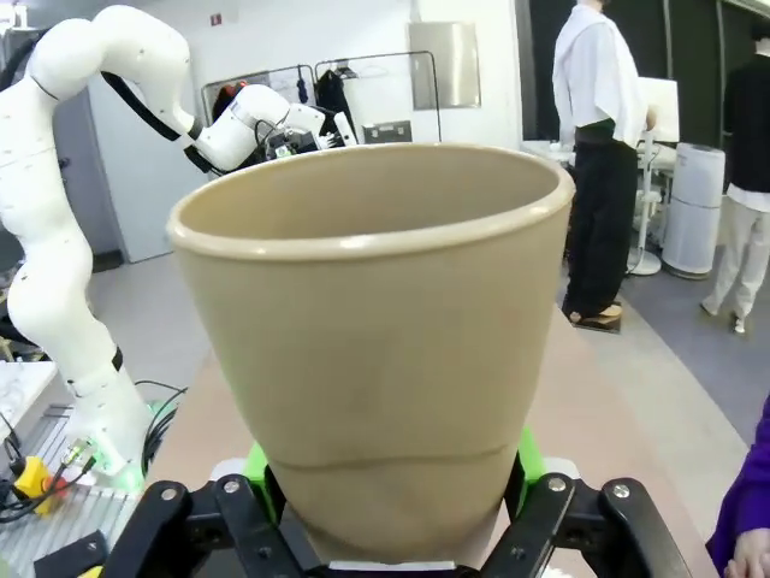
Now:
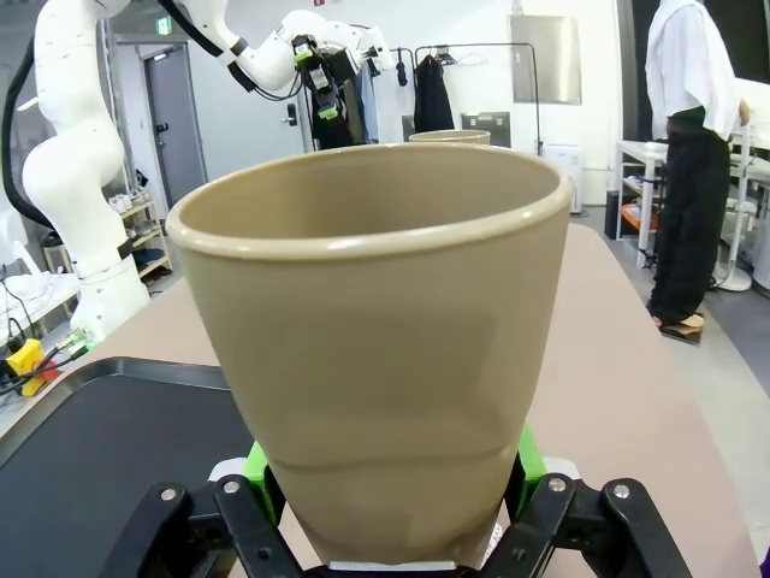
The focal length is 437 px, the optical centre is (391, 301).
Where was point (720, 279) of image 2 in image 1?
[631, 266]
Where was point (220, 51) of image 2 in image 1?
[177, 135]
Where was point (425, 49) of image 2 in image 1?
[325, 64]
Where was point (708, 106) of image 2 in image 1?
[617, 118]
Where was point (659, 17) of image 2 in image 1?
[568, 32]
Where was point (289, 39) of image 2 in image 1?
[245, 118]
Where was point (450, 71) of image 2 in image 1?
[350, 85]
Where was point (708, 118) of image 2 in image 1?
[617, 130]
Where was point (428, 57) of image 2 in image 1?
[328, 72]
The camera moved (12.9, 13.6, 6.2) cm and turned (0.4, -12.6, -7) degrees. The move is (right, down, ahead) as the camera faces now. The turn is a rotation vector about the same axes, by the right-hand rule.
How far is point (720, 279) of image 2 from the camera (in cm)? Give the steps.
Match in image 1: (631, 266)
Lens distortion: too large to triangulate
Depth by eye ≈ 203.7 cm
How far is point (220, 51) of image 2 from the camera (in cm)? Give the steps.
Match in image 1: (177, 135)
Lens distortion: too large to triangulate
Depth by eye ≈ 66.5 cm
